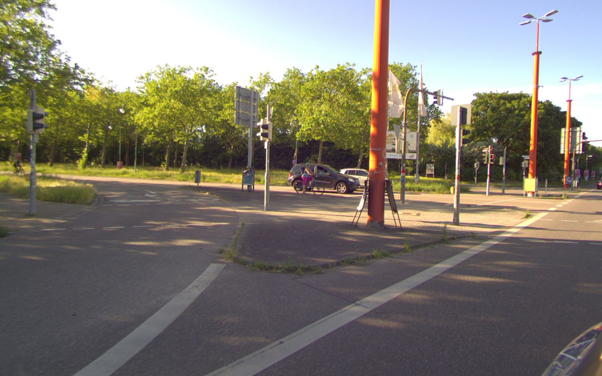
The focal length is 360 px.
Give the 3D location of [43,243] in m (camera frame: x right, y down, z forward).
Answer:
(-4.89, 1.02, 6.67)

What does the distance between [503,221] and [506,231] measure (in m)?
2.08

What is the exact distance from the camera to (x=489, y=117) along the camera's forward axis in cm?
5925

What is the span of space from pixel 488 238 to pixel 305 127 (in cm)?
2247

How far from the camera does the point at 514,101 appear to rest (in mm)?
55156

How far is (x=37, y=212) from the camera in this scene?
34.7 ft

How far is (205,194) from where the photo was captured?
1742 cm

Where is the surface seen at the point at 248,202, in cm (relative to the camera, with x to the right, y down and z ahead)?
(-211, 56, 1431)

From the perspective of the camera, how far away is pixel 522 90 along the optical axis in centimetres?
5823

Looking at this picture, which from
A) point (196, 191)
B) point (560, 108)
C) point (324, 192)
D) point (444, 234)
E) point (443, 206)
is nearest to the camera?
point (444, 234)

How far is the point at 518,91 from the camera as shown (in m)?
58.2

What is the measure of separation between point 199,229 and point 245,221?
147cm

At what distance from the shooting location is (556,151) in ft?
193

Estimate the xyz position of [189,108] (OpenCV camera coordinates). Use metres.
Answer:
(-11.86, -8.12, 37.72)

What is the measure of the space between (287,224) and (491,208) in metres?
10.2

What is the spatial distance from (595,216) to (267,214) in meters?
11.7

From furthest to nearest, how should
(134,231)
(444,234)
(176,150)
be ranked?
1. (176,150)
2. (444,234)
3. (134,231)

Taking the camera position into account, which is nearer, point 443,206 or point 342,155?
point 443,206

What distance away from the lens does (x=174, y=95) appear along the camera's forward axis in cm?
3357

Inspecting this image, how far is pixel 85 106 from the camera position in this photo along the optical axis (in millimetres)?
40469

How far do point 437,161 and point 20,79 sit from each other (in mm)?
55107

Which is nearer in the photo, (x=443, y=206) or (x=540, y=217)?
(x=540, y=217)

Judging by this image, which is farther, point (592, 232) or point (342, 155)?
point (342, 155)
